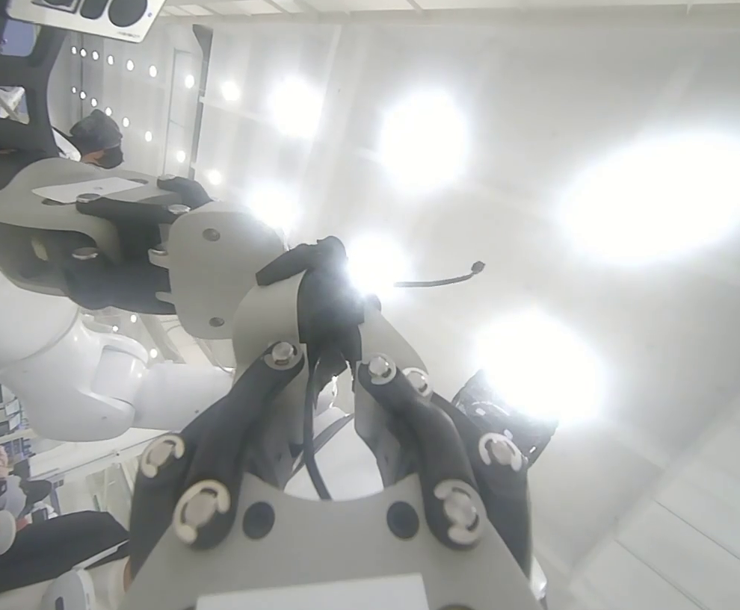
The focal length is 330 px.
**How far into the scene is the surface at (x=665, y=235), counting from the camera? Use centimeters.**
I'd say 341.7 cm.

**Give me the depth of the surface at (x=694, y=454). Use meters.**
Close to 4.052 m.

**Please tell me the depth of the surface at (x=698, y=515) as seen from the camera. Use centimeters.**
Estimated at 410.7 cm.

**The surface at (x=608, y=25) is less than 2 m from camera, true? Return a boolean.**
False

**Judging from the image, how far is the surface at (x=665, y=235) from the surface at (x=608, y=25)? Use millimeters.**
Around 2051 mm, point to point.

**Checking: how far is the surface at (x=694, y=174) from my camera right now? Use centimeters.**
Its depth is about 316.3 cm.

